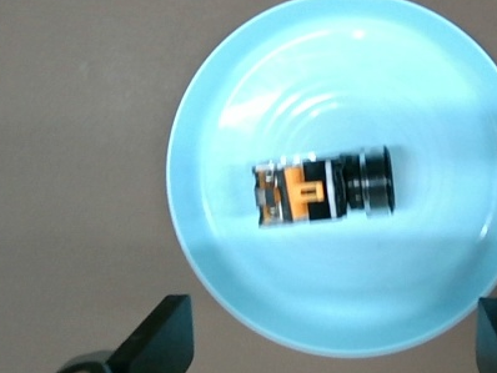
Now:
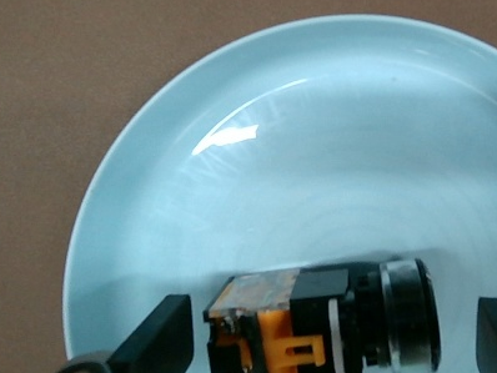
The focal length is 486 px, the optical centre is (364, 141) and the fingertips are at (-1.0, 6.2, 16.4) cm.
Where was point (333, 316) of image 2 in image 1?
[328, 171]
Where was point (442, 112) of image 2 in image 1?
[404, 55]
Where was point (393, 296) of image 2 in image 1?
[366, 166]
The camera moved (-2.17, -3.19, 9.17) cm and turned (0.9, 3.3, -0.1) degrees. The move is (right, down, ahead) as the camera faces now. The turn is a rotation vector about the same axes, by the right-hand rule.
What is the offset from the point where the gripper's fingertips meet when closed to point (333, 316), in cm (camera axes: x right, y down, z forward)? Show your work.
In image 1: (328, 171)
Lens distortion: small
With the camera's turn undone = (328, 171) rotated by (-0.9, -3.3, 0.1) degrees = (300, 179)
Shift in y = 179 - 316 = -137 px
Pixels from centre = 179 - 141 = 38 px
Depth = (focal length × move down - pixels from centre × move ahead) / shift = (486 × (-3.19) - 38 × 9.17) / (-137) = (-1550.34 - 348.46) / (-137) = -1898.8 / (-137) = 13.9 cm
Right of the camera = (x - centre x) × depth / focal length = (333 - 364) × 13.9 / 486 = -0.9 cm
Down from the camera = (y - centre y) × depth / focal length = (316 - 141) × 13.9 / 486 = 5.0 cm
Offset = (right, down, depth) - fingertips = (-0.9, 5.0, 13.9) - (-1.0, 6.2, 16.4) = (0.1, -1.2, -2.5) cm
If I closed now, would that point be between the fingertips? maybe
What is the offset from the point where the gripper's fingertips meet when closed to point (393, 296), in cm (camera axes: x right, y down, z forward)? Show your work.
In image 1: (366, 166)
Lens distortion: small
With the camera's turn undone = (366, 166) rotated by (-0.9, -3.3, 0.1) degrees = (338, 174)
Shift in y = 174 - 296 = -122 px
Pixels from centre = 174 - 141 = 33 px
Depth = (focal length × move down - pixels from centre × move ahead) / shift = (486 × (-3.19) - 33 × 9.17) / (-122) = (-1550.34 - 302.61) / (-122) = -1852.95 / (-122) = 15.2 cm
Right of the camera = (x - centre x) × depth / focal length = (393 - 364) × 15.2 / 486 = 0.9 cm
Down from the camera = (y - centre y) × depth / focal length = (296 - 141) × 15.2 / 486 = 4.8 cm
Offset = (right, down, depth) - fingertips = (0.9, 4.8, 15.2) - (-1.0, 6.2, 16.4) = (1.9, -1.4, -1.2) cm
If I closed now, would that point be between the fingertips? maybe
